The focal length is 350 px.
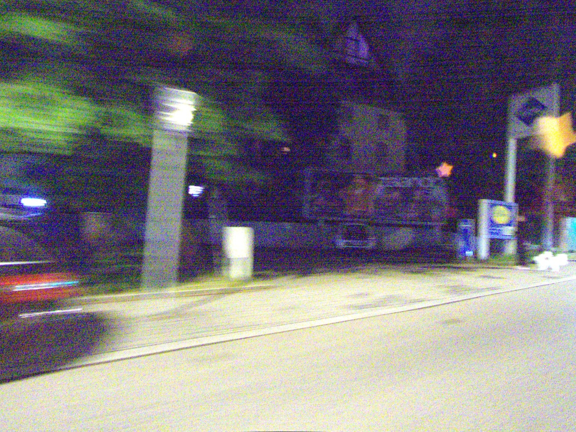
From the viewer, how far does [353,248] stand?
53.3 ft

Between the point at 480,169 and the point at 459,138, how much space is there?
174cm

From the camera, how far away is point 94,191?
288 inches

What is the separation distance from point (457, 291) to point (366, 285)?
1.79m

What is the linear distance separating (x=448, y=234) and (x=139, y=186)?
57.0ft

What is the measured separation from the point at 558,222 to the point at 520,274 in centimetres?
836

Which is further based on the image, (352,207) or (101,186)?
(352,207)

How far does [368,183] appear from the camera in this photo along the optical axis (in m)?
20.2

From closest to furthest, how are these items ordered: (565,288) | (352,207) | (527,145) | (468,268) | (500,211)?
(565,288), (468,268), (500,211), (527,145), (352,207)

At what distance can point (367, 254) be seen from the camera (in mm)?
15715

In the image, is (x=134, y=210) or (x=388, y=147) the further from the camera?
(x=388, y=147)

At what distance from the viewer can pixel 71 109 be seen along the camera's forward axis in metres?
4.65

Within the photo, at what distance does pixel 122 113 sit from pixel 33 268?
3.02 meters

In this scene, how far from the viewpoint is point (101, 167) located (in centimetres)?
675

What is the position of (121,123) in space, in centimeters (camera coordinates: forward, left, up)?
(520, 244, 131)

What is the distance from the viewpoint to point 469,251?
632 inches

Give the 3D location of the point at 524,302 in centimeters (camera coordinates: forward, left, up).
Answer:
(657, -438, -153)

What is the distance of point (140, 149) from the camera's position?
6811 millimetres

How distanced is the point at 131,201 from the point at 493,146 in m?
14.9

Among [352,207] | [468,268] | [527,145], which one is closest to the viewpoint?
[468,268]

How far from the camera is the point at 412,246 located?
2003cm

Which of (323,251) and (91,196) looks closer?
(91,196)

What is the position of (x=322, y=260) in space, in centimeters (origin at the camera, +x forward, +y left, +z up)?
(1280, -124, -154)
